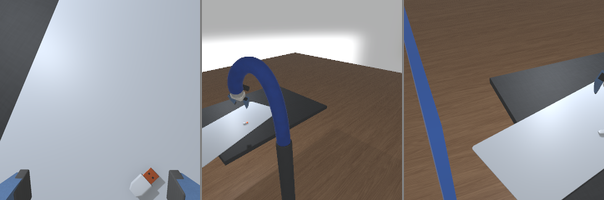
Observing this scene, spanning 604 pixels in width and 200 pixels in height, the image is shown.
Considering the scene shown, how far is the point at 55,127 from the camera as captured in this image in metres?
0.27

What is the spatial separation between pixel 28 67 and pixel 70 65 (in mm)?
77

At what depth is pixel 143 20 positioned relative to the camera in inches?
10.70

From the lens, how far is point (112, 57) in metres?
0.27

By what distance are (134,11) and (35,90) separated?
0.18m

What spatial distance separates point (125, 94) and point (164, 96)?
0.153ft

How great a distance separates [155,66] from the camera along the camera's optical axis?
249mm

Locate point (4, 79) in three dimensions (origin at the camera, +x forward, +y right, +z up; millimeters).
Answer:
(320, -157, 34)

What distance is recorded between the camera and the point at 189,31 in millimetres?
249

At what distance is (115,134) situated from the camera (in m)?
0.24

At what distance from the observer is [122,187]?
0.726 feet

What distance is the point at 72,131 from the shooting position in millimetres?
257

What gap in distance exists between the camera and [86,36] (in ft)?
0.96

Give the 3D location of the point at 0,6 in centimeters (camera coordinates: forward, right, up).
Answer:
(37.3, -19.1, 18.0)

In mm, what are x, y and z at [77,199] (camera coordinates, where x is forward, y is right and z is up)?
(231, -26, -117)
